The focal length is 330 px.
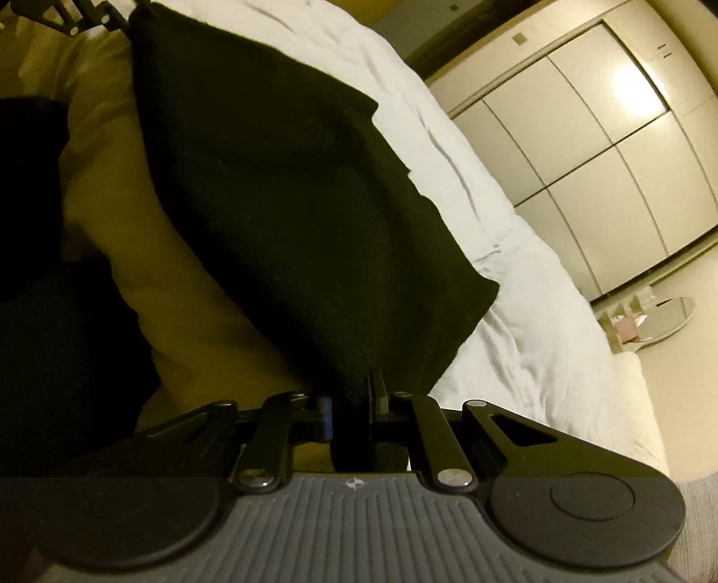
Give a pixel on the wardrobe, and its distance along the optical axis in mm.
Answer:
(597,148), 1624 mm

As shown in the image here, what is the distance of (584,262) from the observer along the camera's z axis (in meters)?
1.92

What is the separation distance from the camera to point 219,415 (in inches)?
3.18

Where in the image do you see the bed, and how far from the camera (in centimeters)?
(516, 287), 54.8 centimeters

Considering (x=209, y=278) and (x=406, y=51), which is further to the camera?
(x=406, y=51)

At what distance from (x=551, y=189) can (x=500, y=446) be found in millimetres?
2372

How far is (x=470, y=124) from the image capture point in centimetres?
202.7

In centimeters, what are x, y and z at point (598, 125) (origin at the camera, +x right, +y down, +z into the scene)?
(160.7, -120.8, 155.7)

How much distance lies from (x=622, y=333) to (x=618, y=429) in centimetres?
121.7

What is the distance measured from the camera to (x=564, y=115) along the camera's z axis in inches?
65.58

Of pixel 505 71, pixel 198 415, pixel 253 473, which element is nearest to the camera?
pixel 253 473

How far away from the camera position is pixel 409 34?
2.64m

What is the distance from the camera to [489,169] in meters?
2.08

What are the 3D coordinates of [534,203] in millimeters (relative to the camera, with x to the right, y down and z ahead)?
(1203, -697, 1987)

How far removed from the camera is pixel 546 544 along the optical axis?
0.04m

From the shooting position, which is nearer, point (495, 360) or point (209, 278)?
point (209, 278)

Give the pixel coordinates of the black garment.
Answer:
(287, 215)

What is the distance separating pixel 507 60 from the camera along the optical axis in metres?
1.68

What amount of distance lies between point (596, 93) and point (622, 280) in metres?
1.33

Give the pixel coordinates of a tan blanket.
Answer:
(189, 269)

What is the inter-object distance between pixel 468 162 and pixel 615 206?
1575 millimetres
